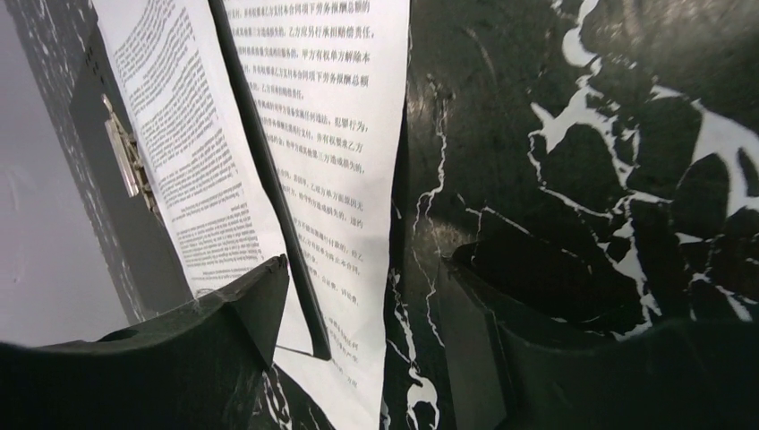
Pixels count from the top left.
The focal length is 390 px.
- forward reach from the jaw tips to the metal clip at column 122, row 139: 19.7 centimetres
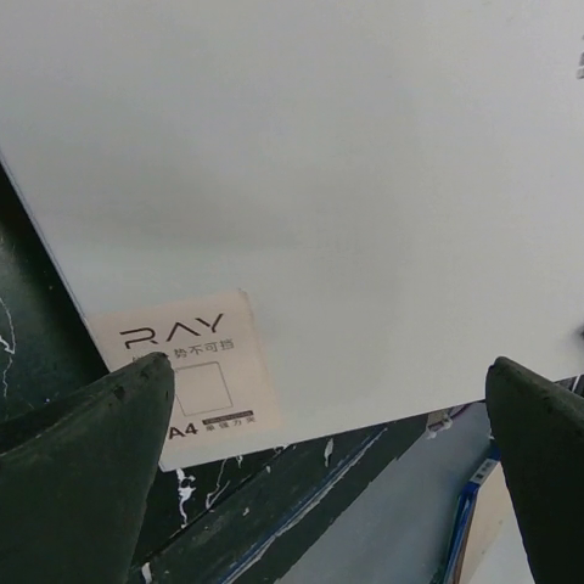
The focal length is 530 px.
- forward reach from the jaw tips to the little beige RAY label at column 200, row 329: 3.2 centimetres
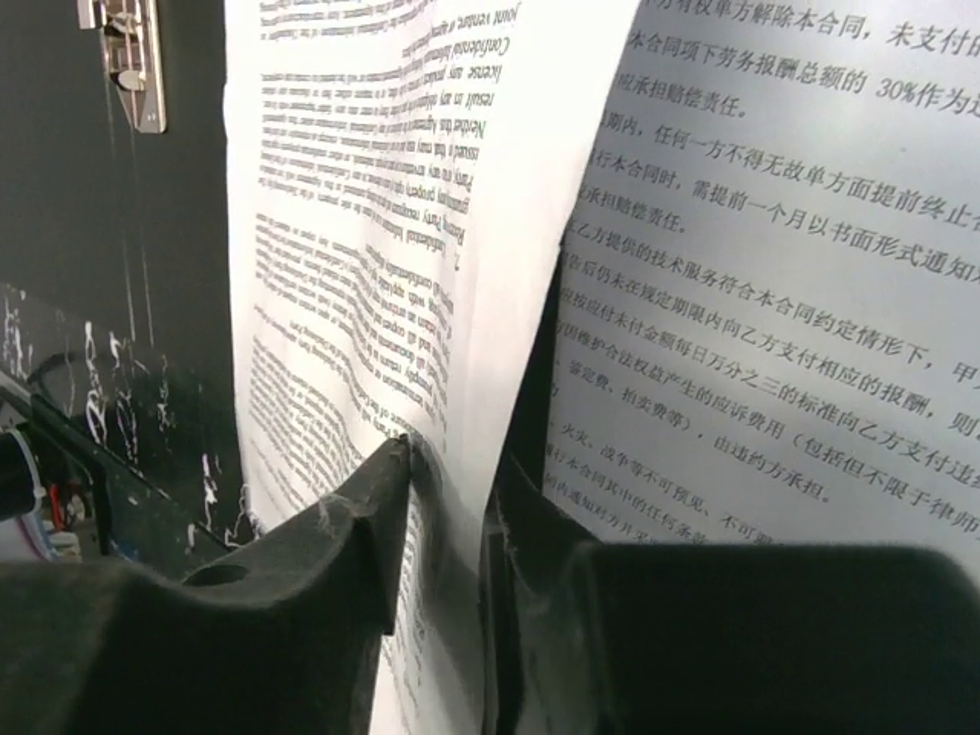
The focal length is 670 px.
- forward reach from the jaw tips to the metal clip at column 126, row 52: 20.2 centimetres
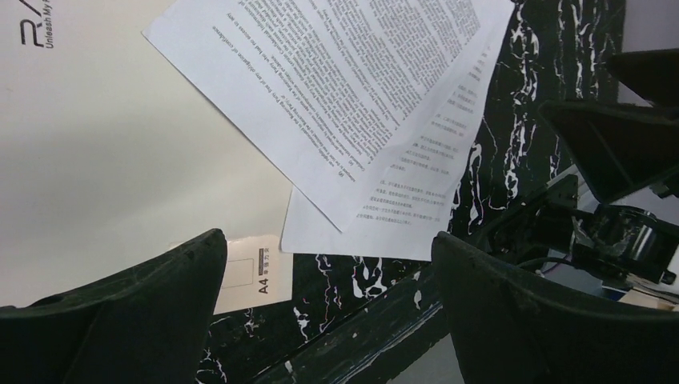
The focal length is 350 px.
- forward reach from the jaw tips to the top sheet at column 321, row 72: 16.8 centimetres
